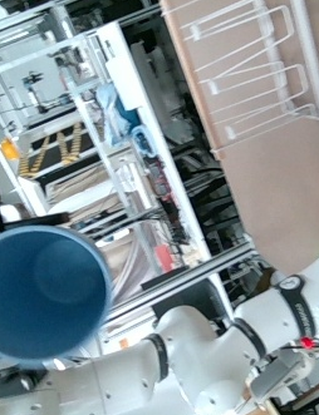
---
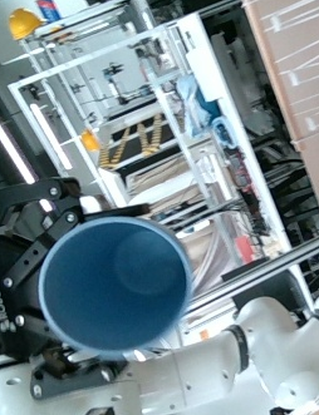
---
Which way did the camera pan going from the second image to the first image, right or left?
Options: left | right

right

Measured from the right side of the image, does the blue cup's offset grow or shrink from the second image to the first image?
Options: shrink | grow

grow

